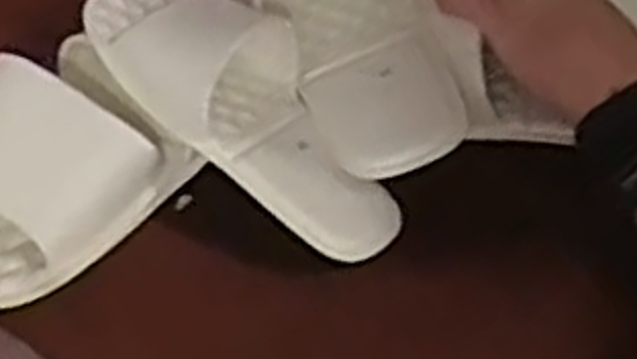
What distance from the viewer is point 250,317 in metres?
0.654

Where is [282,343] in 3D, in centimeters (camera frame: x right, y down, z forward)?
(-1.9, 8.6, 65.0)

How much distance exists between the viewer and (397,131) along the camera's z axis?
734mm

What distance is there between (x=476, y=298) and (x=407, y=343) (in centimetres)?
5.3

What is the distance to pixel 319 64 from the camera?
767 millimetres

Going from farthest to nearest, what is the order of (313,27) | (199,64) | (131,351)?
(313,27) → (199,64) → (131,351)

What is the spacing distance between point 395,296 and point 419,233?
0.048 meters

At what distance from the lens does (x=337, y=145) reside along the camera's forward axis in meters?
0.730

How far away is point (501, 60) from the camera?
756 mm

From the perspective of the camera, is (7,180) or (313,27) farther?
(313,27)

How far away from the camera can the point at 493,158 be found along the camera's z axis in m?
0.743

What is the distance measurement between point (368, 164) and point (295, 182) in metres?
0.048

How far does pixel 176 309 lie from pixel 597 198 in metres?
0.267

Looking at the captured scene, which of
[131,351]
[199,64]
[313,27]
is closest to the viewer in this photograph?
[131,351]

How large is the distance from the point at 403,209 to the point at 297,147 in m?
0.070

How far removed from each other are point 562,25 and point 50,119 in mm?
301

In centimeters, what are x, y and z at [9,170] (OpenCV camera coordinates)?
(-16.8, -0.5, 67.0)

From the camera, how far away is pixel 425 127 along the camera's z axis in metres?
0.732

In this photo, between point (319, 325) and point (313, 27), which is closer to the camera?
point (319, 325)

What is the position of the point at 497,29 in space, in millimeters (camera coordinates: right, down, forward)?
(106, -89, 753)

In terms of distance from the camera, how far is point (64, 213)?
664 millimetres

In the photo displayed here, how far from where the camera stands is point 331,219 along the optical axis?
2.258 feet
